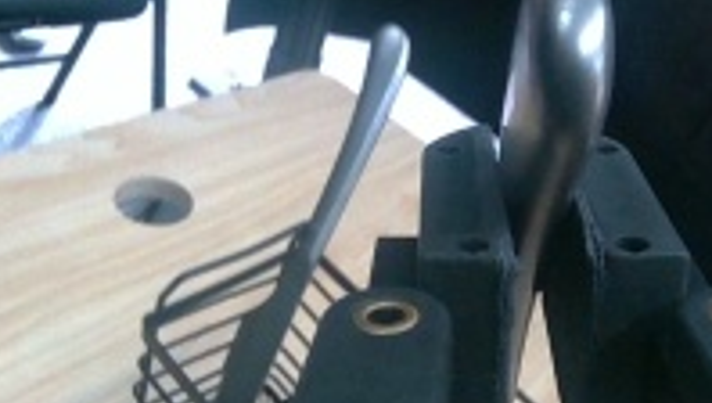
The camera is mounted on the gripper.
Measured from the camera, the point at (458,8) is 1.58 meters away.
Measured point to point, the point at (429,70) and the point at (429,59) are 0.02 meters apart.
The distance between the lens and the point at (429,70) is 1.67 meters.
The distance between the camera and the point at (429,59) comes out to 1.66 meters.
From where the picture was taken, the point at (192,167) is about 0.58 meters away.
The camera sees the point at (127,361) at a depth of 0.44 meters.
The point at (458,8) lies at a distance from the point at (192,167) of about 1.11 meters.
